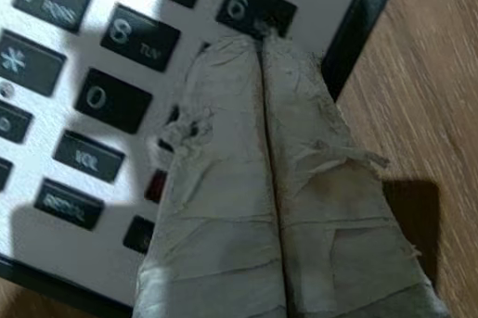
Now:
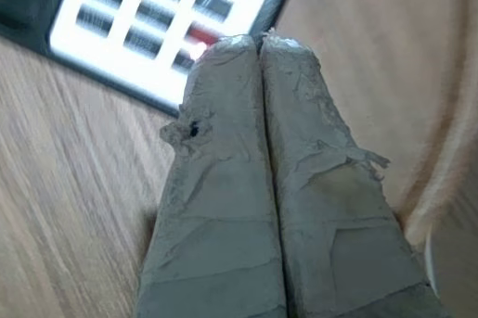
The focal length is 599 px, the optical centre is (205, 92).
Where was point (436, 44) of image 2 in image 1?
out of view
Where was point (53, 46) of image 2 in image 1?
out of view
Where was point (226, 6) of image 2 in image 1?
hidden
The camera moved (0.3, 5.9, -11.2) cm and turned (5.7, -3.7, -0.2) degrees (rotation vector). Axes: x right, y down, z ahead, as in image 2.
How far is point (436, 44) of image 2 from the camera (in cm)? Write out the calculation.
Same point in image 1: out of view, so can't triangulate
Depth by eye ≈ 27.8 cm
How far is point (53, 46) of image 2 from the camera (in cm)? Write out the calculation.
Same point in image 1: out of view, so can't triangulate
Depth by eye ≈ 24.8 cm
